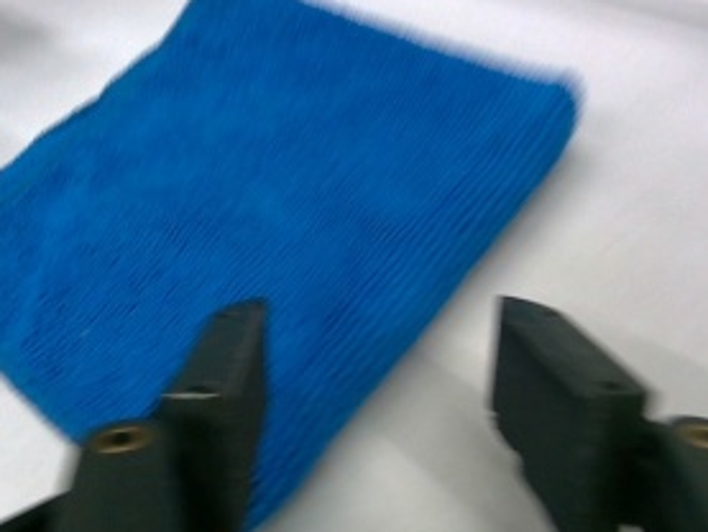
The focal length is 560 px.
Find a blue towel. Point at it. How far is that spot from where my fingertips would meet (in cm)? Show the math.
Where the fingertips would meet: pixel (377, 336), depth ≈ 11.2 cm
Blue towel: pixel (302, 164), depth ≈ 16.6 cm
Ahead = object depth - fingertip depth = 16.6 - 11.2 = 5.4 cm
Right of the fingertips ≈ -1.8 cm
Down from the fingertips ≈ -4.8 cm
Distance = sqrt(ahead^2 + right^2 + down^2) = sqrt(5.4^2 + (-1.8)^2 + (-4.8)^2) = 7.4 cm
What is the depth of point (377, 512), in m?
0.12
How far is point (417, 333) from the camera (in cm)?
13.4
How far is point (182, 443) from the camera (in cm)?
7.1
